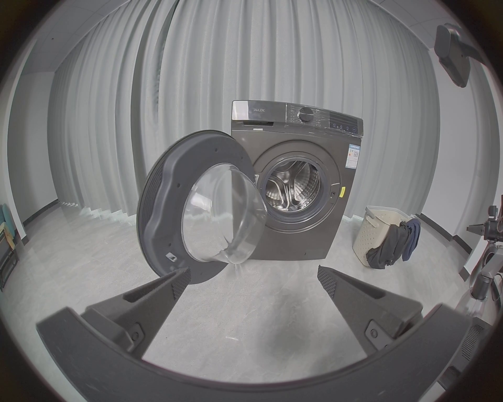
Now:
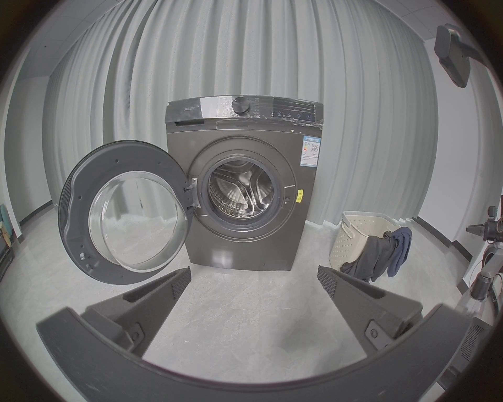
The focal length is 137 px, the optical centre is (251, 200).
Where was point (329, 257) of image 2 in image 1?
[353, 247]
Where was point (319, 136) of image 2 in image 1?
[359, 144]
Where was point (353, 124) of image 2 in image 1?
[368, 131]
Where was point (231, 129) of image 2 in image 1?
[296, 134]
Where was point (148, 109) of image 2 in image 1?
[179, 106]
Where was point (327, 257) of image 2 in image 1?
[350, 247]
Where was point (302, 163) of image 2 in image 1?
[346, 165]
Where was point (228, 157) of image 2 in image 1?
[291, 157]
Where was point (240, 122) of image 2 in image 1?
[304, 129]
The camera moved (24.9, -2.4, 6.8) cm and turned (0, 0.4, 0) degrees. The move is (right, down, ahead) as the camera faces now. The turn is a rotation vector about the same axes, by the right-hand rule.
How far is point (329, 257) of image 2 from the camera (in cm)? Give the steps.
In image 1: (353, 247)
Lens distortion: too large to triangulate
Depth by eye ~ 78.7 cm
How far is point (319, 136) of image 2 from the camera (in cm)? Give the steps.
In image 1: (359, 144)
Lens distortion: too large to triangulate
Depth by eye ~ 43.4 cm
